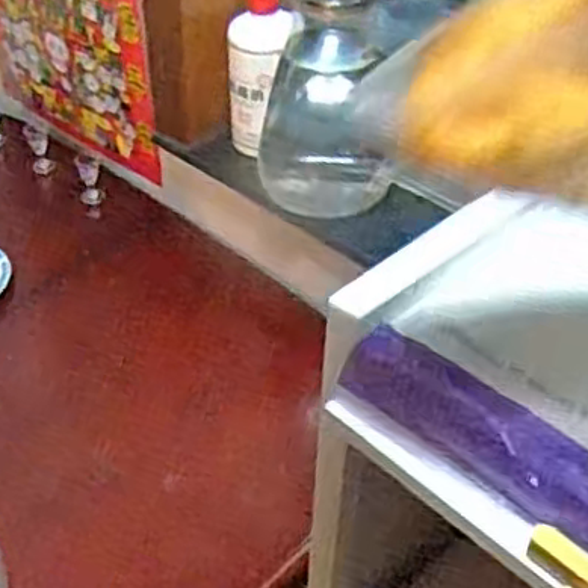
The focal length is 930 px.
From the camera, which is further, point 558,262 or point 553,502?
point 558,262

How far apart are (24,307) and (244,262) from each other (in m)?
0.282

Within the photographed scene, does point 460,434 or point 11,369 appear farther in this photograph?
point 11,369

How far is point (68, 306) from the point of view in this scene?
114.9cm

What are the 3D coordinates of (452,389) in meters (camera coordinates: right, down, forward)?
(0.072, 0.044, 0.431)

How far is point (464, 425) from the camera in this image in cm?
42.6

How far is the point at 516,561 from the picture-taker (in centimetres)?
40.7

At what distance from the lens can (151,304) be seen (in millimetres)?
1155

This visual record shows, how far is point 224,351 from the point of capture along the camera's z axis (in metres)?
1.118

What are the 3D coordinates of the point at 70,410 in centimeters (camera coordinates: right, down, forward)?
(-26.2, 13.6, 106.6)

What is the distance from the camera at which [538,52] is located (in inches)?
11.61

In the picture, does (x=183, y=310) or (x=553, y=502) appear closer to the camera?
(x=553, y=502)

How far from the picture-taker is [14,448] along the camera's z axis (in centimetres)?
101.3

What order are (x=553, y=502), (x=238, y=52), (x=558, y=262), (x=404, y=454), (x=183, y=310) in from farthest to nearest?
(x=183, y=310) > (x=238, y=52) > (x=558, y=262) > (x=404, y=454) > (x=553, y=502)

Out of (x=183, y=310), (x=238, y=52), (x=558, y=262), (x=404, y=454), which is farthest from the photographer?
(x=183, y=310)

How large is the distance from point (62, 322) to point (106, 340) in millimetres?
62

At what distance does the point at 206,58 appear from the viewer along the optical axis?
106.5 cm

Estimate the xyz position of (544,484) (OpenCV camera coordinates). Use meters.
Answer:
(0.106, 0.081, 0.403)

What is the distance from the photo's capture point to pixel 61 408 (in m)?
1.064

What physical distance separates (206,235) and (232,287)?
0.101 meters

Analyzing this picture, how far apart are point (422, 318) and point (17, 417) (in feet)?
2.336

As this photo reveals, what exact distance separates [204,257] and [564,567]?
2.813 ft

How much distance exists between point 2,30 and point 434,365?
1093mm
